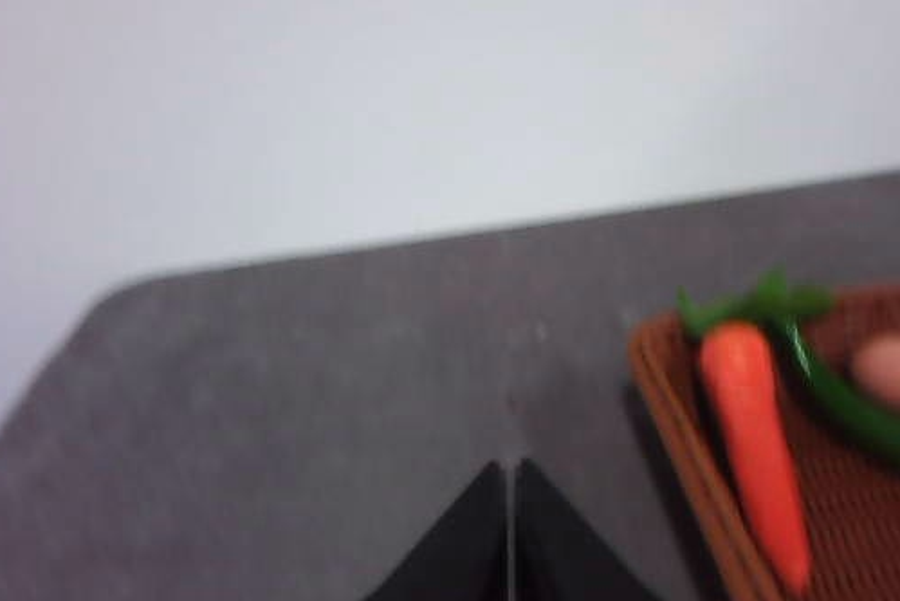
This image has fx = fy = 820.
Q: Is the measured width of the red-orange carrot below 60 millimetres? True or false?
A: True
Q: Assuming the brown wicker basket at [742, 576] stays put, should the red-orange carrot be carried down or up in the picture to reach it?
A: Down
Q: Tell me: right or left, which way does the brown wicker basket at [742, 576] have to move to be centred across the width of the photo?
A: Left
